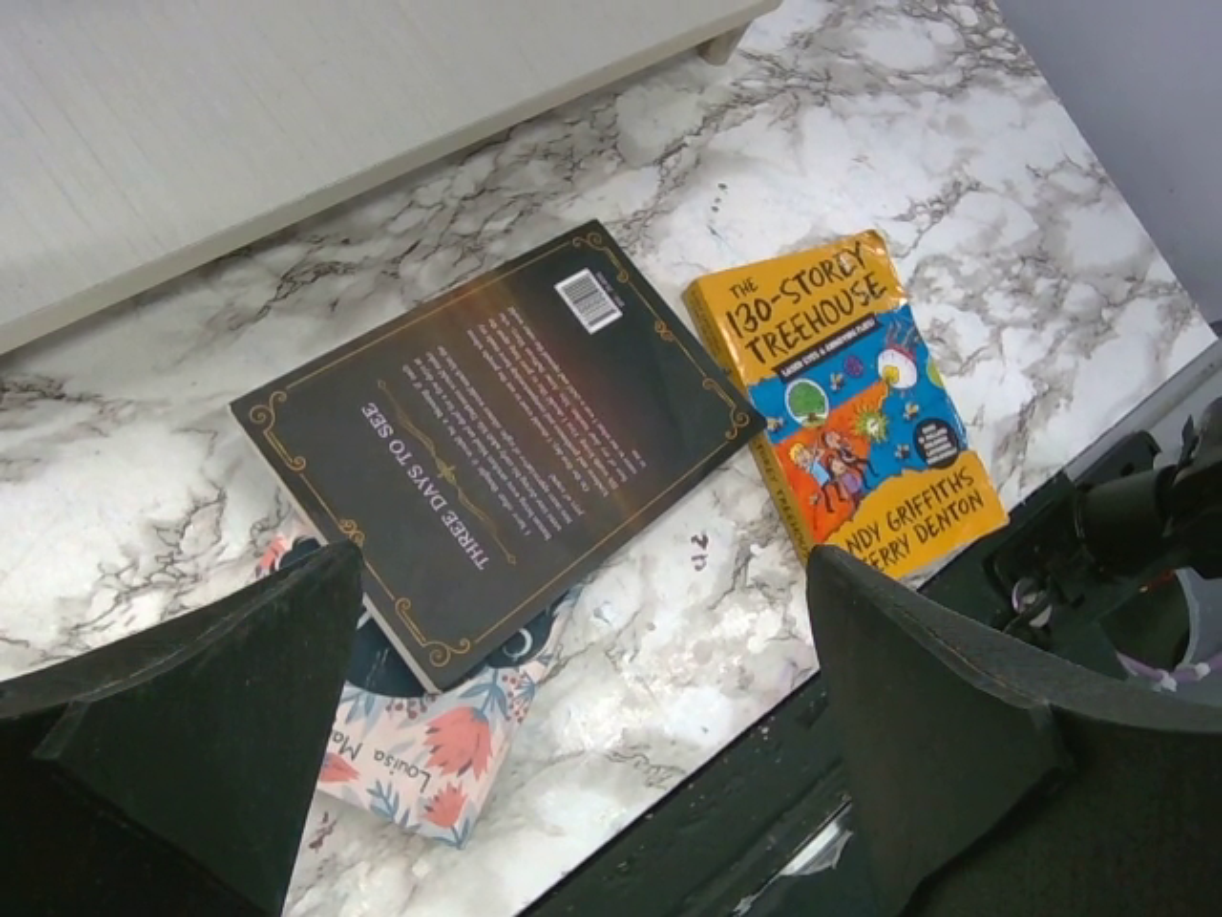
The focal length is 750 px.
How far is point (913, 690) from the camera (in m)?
0.098
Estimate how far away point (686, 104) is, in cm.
48.4
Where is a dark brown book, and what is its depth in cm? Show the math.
Position in the image: (489, 440)
Edge pixels: (404, 316), (601, 562)
Apparent size = sqrt((601 - 404)^2 + (562 - 316)^2) = 315 px
Real size: about 14.4 cm
Distance = focal length * real size / apparent size = 750 * 14.4 / 315 = 34.3 cm
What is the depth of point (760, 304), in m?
0.432
